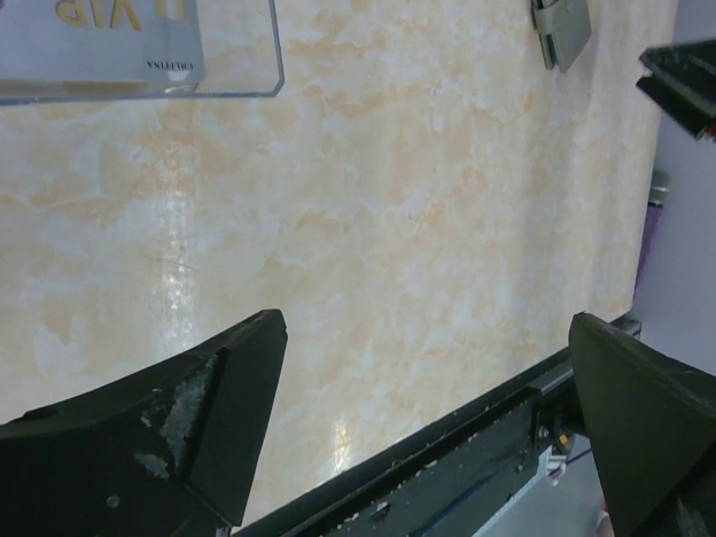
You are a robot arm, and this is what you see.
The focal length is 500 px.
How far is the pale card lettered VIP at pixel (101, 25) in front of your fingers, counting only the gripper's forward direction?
About 9.7 cm, forward only.
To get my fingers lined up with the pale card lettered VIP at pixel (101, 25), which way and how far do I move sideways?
Something like 11.6 cm left.
